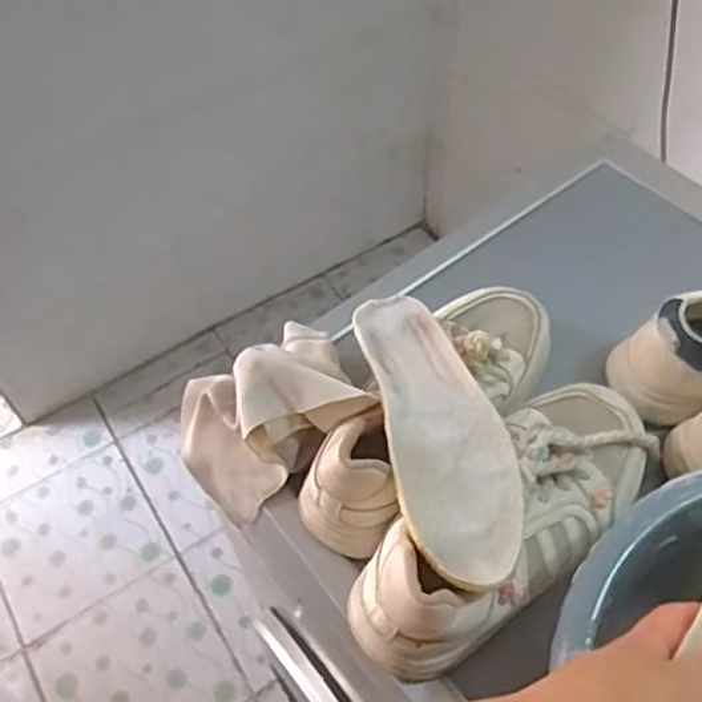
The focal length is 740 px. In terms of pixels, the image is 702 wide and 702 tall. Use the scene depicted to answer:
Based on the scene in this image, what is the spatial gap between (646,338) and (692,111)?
2.141ft

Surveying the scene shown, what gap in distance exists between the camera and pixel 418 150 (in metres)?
1.723

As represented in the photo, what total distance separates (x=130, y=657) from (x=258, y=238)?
919 mm

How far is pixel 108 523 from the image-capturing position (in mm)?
1438

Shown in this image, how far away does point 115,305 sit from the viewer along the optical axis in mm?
1604

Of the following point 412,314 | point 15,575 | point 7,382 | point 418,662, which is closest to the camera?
point 418,662

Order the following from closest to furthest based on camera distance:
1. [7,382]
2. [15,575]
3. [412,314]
[412,314] < [15,575] < [7,382]

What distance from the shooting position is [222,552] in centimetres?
139.0

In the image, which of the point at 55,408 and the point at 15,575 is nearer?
the point at 15,575

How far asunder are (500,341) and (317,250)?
1221mm

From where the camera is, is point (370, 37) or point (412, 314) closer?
point (412, 314)

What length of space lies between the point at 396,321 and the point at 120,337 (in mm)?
1205

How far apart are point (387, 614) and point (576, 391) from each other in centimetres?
22.6

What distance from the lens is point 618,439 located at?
522 mm

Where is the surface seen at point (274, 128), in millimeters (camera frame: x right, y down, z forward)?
(-164, -477, 1580)

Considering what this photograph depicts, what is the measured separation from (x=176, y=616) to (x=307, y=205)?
0.923m

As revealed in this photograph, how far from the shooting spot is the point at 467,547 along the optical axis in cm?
44.2

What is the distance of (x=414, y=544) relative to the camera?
0.435 metres

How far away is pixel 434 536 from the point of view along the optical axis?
0.442m

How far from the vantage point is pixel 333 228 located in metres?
1.750

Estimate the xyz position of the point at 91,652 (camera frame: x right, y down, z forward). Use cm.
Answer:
(-45.4, 52.6, 128.9)

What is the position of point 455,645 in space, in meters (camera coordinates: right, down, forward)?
(0.063, 0.179, 0.448)
